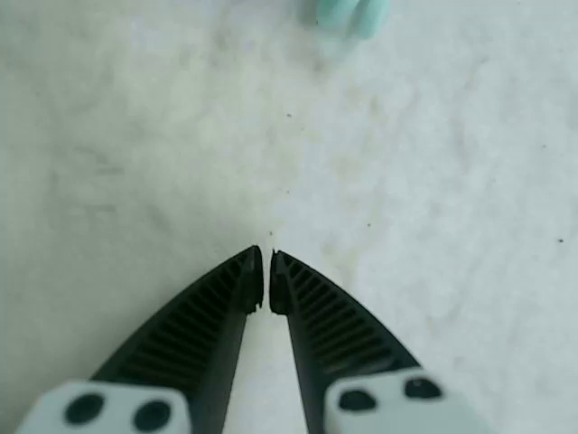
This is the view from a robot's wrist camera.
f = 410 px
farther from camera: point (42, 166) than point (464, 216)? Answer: No.
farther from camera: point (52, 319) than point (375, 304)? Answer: No.
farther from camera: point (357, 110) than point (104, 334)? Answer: Yes.
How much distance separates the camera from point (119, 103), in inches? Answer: 6.6 inches.
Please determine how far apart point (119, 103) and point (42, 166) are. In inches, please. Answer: 1.5 inches.
